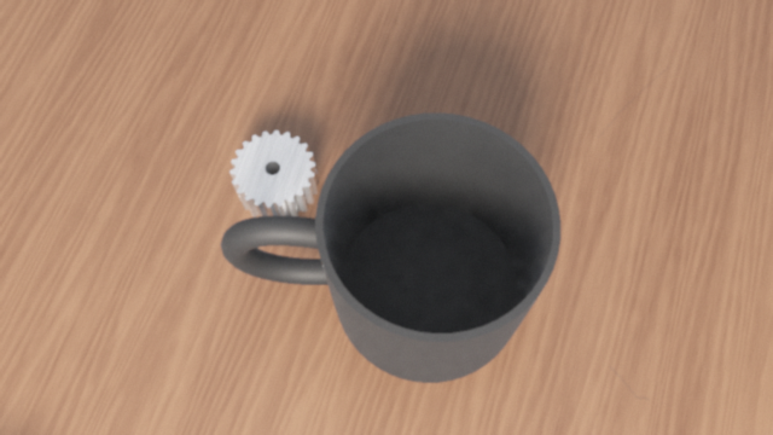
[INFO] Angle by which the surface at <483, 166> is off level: 89°
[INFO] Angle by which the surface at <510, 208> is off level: 89°
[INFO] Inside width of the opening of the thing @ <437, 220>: 0.070 meters
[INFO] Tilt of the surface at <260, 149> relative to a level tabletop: 0°
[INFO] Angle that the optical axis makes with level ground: 68°
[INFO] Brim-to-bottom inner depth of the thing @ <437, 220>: 0.068 meters
